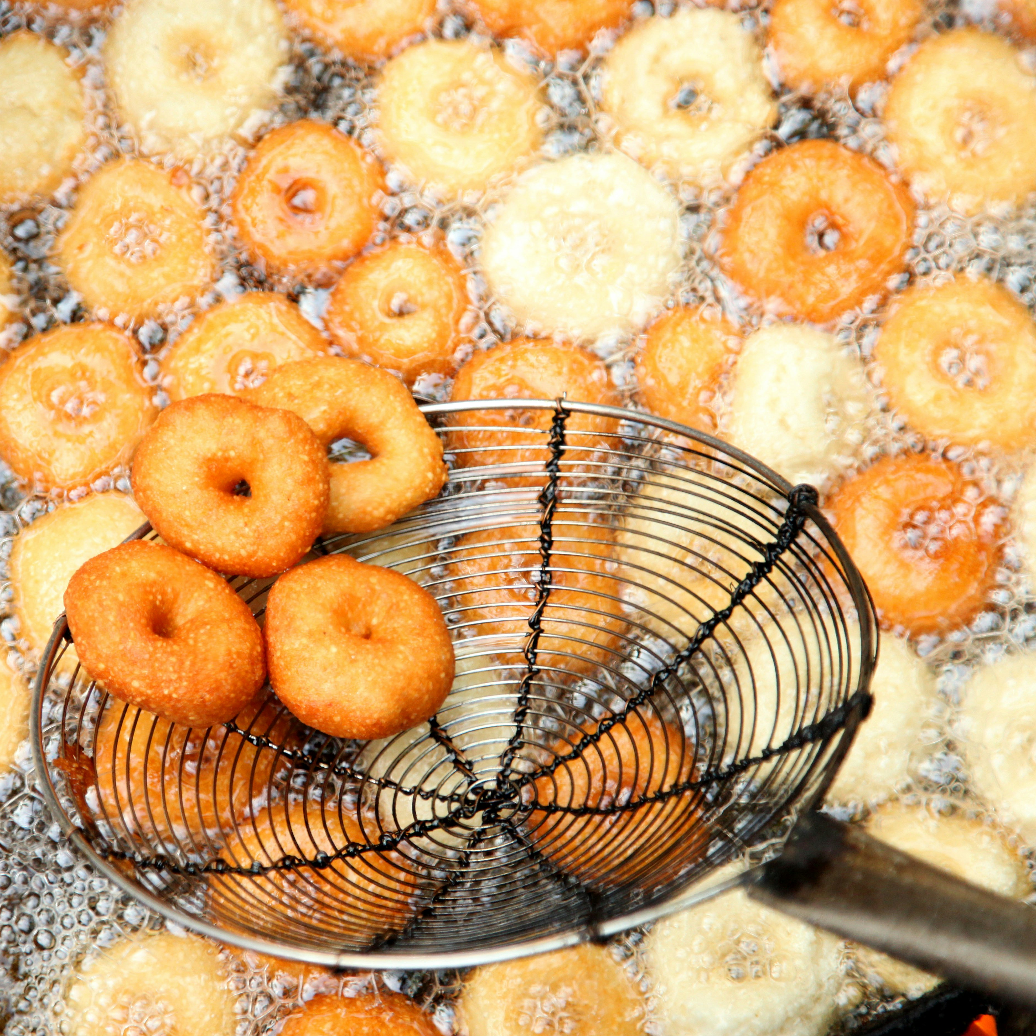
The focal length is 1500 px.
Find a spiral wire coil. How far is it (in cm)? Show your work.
Location: (541, 729)
Edge pixels: (113, 878), (852, 567)
Apparent size = √((852 - 113)² + (878 - 567)²) = 802 px
True size ≈ 20.0 cm
Distance = focal length × true size / apparent size = 1500 × 20.0 / 802 = 37.4 cm
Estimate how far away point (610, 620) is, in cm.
38.5
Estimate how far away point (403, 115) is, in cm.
39.4
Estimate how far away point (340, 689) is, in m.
0.328
